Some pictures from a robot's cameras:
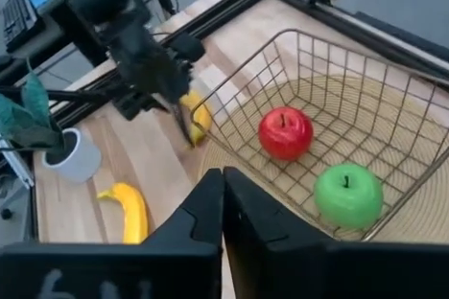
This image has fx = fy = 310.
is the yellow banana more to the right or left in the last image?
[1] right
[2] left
[2] left
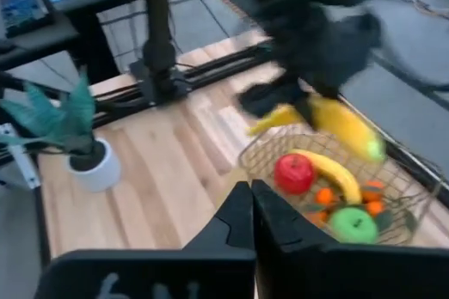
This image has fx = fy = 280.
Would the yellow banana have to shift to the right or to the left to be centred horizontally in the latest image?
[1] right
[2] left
[2] left
